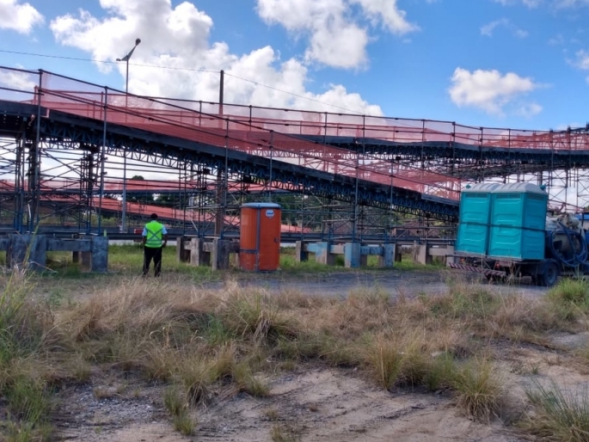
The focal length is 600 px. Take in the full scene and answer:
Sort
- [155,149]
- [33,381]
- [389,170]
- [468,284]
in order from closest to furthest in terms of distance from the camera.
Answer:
[33,381] < [468,284] < [155,149] < [389,170]

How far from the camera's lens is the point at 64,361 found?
20.0 ft

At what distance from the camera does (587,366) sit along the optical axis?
7357 millimetres

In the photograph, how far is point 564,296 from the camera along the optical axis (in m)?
11.5

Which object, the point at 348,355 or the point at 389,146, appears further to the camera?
the point at 389,146

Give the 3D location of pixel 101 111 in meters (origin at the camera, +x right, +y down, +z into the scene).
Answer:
(-5.49, -3.11, 17.25)

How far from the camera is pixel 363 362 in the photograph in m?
6.78

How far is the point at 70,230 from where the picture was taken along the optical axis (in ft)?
72.0

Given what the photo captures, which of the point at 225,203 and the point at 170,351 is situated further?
the point at 225,203

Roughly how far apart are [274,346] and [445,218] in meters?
19.8

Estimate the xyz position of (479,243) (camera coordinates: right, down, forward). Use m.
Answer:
(5.16, 0.64, 16.74)

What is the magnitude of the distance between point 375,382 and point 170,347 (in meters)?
2.24

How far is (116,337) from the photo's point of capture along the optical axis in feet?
22.0

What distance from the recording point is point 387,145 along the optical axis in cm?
2787

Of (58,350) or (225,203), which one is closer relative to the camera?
(58,350)

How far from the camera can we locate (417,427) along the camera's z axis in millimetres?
5249

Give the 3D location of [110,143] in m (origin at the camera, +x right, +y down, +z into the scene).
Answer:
(-5.27, -2.23, 17.38)

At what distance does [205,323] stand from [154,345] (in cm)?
106

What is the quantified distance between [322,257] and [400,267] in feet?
9.18

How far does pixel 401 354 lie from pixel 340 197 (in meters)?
16.7

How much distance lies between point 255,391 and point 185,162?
14.1m

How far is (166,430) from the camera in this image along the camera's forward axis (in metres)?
4.91

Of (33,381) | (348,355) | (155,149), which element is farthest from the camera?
(155,149)
